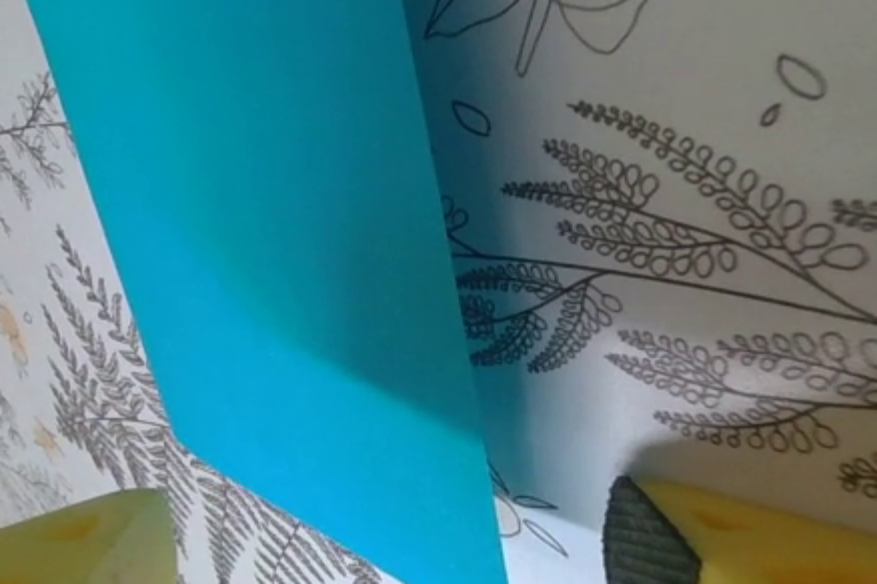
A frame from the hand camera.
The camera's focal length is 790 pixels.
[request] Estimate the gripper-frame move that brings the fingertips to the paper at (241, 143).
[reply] 2.0cm to the left; 3.7cm up; 2.9cm forward
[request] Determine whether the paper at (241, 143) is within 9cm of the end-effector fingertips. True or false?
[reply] true
